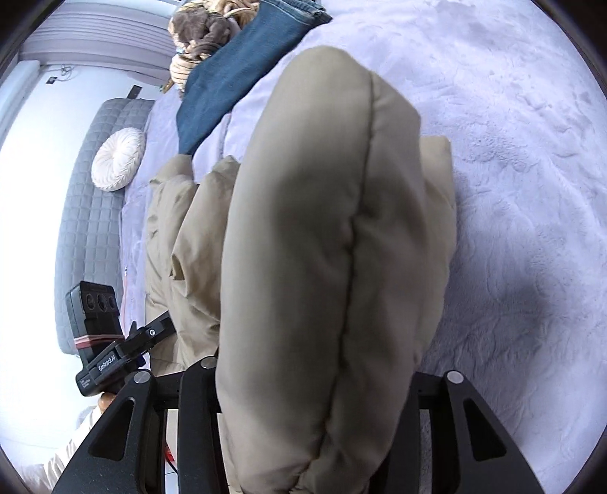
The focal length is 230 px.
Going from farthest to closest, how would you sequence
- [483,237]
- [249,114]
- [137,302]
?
[137,302]
[249,114]
[483,237]

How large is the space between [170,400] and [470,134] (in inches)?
7.95

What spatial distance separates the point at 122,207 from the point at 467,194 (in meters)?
1.39

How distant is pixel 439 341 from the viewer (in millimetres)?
106

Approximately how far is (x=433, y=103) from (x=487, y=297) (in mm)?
130

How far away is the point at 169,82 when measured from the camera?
1266 millimetres

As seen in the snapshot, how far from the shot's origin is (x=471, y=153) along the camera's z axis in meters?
0.10

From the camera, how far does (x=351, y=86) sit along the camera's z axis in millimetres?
47

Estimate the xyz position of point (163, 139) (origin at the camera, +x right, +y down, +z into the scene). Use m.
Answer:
(-0.435, -0.392, 0.599)

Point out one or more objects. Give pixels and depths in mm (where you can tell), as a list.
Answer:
- round white cushion (118, 159): 825 mm
- grey quilted headboard (87, 227)
- jacket (182, 236)
- lavender fleece blanket (511, 189)

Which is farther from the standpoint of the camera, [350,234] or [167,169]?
[167,169]

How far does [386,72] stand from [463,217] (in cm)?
14.0

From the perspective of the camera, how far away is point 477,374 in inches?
3.41

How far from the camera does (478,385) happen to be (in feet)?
0.28

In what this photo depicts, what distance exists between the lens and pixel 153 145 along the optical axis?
0.86 m

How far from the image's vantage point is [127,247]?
870 mm

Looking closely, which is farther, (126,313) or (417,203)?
(126,313)

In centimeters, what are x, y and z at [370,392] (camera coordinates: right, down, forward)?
(1.8, 3.3, 4.9)
